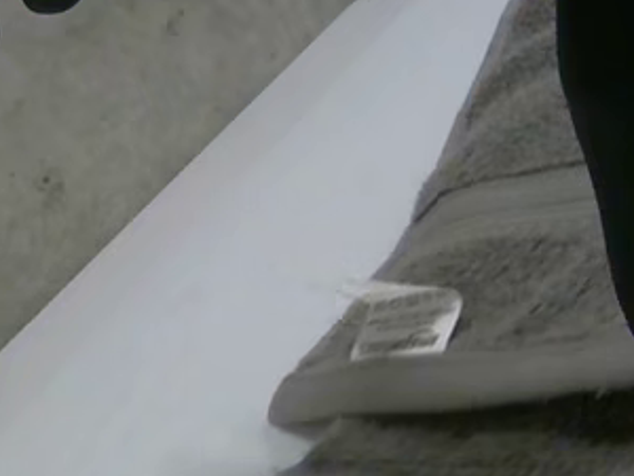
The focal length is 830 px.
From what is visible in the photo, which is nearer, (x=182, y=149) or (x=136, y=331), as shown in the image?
(x=136, y=331)

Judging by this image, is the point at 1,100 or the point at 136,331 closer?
the point at 136,331

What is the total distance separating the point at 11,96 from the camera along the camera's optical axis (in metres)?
0.681

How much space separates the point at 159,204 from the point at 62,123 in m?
0.110

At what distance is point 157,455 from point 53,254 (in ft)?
1.301

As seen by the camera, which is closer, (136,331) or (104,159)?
(136,331)

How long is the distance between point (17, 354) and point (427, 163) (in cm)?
35.2

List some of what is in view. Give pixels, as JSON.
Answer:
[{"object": "label", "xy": [404, 320]}]

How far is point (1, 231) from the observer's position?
662 mm

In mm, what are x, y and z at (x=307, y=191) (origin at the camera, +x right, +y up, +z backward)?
(-7, 27, -501)

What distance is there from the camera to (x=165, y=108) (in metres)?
0.777

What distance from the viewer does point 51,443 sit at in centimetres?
41.3

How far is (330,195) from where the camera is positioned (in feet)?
1.539

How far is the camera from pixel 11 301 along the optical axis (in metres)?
0.661

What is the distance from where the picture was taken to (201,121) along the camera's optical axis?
0.803m

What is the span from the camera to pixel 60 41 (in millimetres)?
715

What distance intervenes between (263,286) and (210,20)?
0.474 m

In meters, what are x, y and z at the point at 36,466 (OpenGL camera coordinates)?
(-0.141, -0.115, -0.398)
